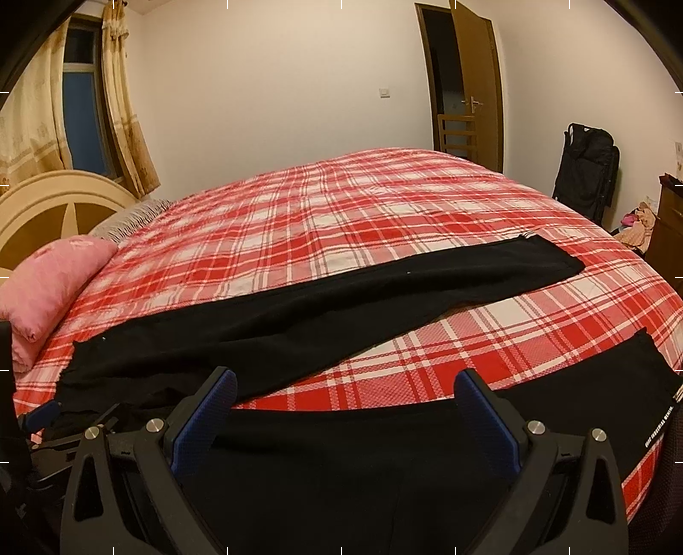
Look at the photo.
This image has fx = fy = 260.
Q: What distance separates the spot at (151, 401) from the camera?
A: 20.3 cm.
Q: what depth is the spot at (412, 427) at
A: 18.0 cm.
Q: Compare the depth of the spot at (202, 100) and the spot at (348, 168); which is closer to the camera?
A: The spot at (348, 168).
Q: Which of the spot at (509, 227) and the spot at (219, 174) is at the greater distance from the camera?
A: The spot at (219, 174).
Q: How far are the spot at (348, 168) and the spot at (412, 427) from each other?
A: 105.8 cm.
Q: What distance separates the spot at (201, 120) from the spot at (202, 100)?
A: 17.9 cm.
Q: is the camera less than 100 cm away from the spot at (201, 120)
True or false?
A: False.
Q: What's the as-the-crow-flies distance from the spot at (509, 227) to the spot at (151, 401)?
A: 62.6 cm.
